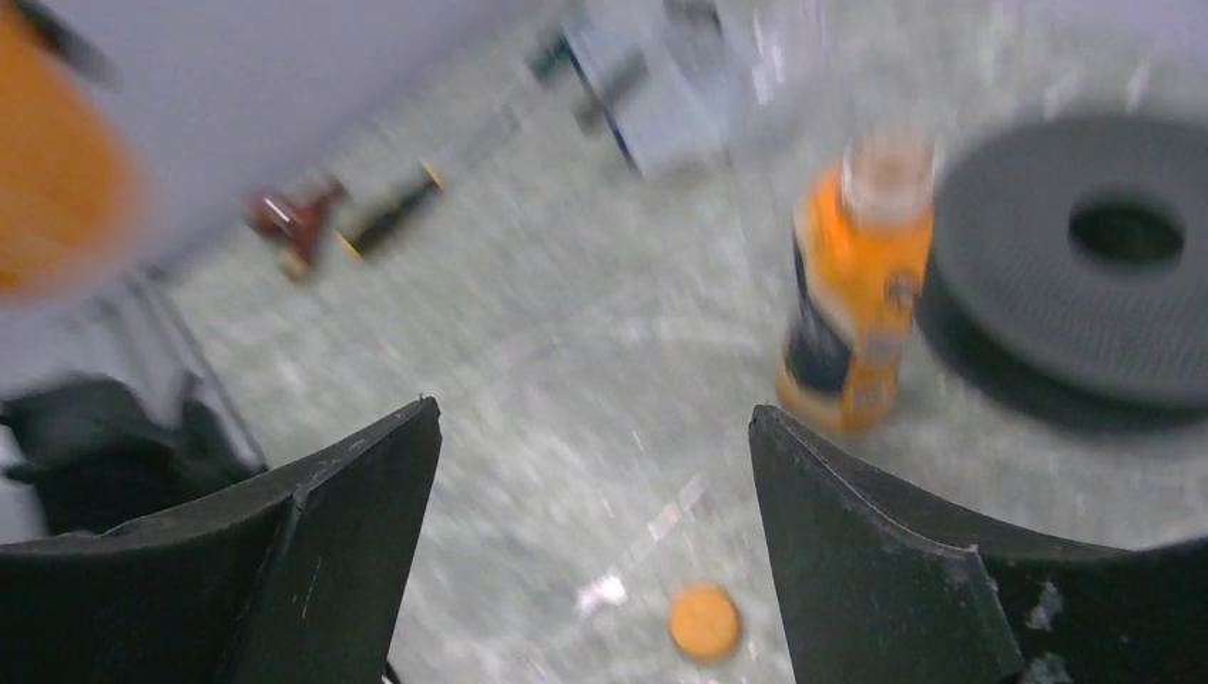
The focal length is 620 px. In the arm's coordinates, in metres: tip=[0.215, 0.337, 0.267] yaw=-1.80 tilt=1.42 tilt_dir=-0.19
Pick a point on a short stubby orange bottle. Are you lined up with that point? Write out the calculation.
Short stubby orange bottle: pixel (862, 231)
Going straight down, the gripper lands at: (707, 589)
Gap right in the image ~ 0.085 m
Gap up in the image ~ 0.093 m
Image right, in the arm's axes = (cos(yaw), sin(yaw)) = (cos(-1.80), sin(-1.80)) = (-0.227, -0.974)
Image up, in the arm's axes = (-sin(yaw), cos(yaw)) = (0.974, -0.227)
Move = gap right * image right + gap up * image up = 0.085 * (-0.227, -0.974) + 0.093 * (0.974, -0.227) = (0.071, -0.104) m
Target = tip + move = (0.215, 0.337) + (0.071, -0.104) = (0.286, 0.233) m
Distance to move = sqrt(0.071**2 + (-0.104)**2) = 0.126 m
Lined up (within 0.02 m)? 0.126 >= 0.02, so no
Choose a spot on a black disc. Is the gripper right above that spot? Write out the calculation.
Black disc: pixel (1071, 205)
Going straight down, the gripper lands at: (707, 589)
Gap right in the image ~ 0.231 m
Gap up in the image ~ 0.190 m
Image right, in the arm's axes = (cos(yaw), sin(yaw)) = (cos(-1.80), sin(-1.80)) = (-0.227, -0.974)
Image up, in the arm's axes = (-sin(yaw), cos(yaw)) = (0.974, -0.227)
Move = gap right * image right + gap up * image up = 0.231 * (-0.227, -0.974) + 0.190 * (0.974, -0.227) = (0.133, -0.268) m
Target = tip + move = (0.215, 0.337) + (0.133, -0.268) = (0.348, 0.069) m
Distance to move = sqrt(0.133**2 + (-0.268)**2) = 0.299 m
Lined up (within 0.02 m)? 0.299 >= 0.02, so no
